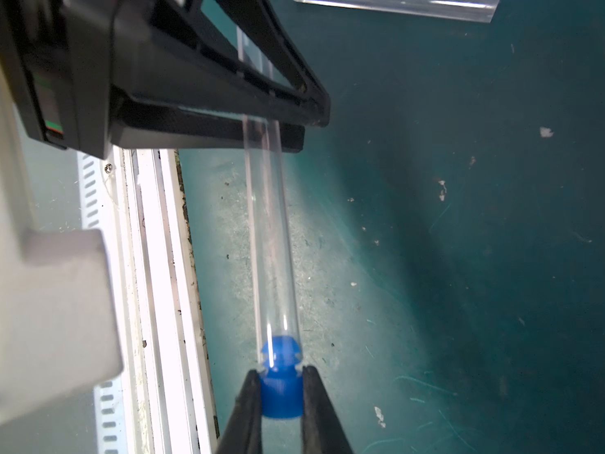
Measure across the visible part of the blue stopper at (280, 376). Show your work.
Actual size ≈ 1.3 cm
Edge pixels: (260, 378), (301, 375)
Size in the image = sqrt((301 - 260)^2 + (378 - 375)^2) = 41 px
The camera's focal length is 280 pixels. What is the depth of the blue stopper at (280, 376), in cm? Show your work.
Distance = focal length * actual size / size in the image = 280 * 1.3 / 41 = 8.9 cm
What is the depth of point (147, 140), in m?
0.111
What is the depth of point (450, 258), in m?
0.173
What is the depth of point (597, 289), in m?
0.146
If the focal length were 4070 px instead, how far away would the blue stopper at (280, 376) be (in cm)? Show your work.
Distance = focal length * actual size / size in the image = 4070 * 1.3 / 41 = 129.0 cm
